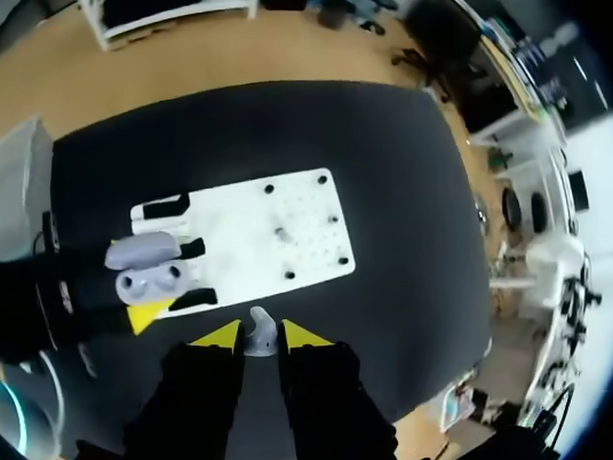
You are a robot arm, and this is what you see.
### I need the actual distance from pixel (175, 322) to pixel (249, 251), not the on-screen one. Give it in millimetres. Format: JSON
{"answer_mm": 143}

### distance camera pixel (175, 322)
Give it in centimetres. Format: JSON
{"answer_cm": 27.4}

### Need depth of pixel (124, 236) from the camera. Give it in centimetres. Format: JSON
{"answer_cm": 26.9}

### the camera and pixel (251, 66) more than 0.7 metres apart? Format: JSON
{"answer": true}

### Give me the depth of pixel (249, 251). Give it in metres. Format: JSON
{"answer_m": 0.313}

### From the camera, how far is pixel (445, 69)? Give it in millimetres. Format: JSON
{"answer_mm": 1331}

